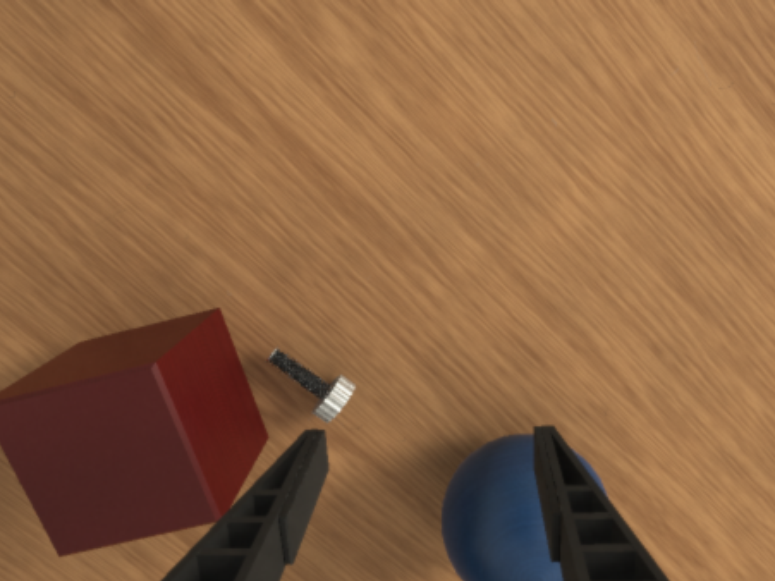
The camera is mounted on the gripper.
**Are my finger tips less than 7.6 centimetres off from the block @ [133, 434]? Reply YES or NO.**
NO

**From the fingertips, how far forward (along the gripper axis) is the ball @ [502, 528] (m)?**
0.056 metres forward.

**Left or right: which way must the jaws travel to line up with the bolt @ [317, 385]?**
Pretty sure it's left.

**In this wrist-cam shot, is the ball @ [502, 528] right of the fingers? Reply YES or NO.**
YES

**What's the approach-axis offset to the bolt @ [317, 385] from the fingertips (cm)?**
Around 10.2 centimetres to go.

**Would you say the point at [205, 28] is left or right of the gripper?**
That's left.

